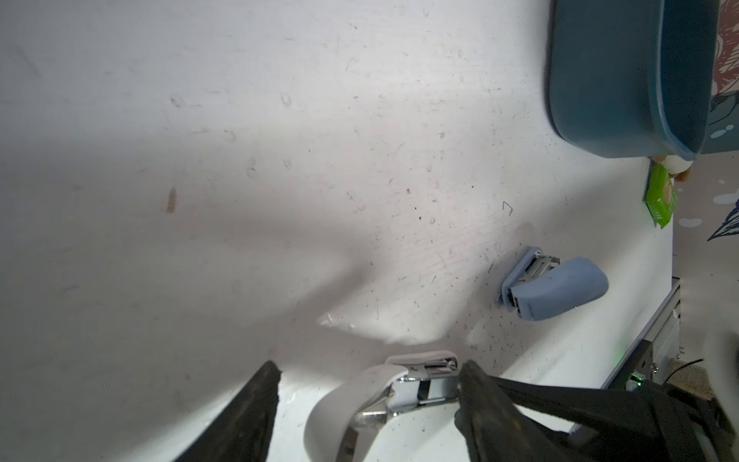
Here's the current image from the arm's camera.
Input: If you push the blue stapler sideways from its right side, as seen from the camera, does it move toward the gripper or away from the gripper?
Output: Toward the gripper.
Input: If every pixel's x were replaced by width minus x, which side would the blue stapler land on, left or right?
Output: Left.
Input: After flipping this image so left swaps with right, is the loose bent staple on the left or right?
Output: Left.
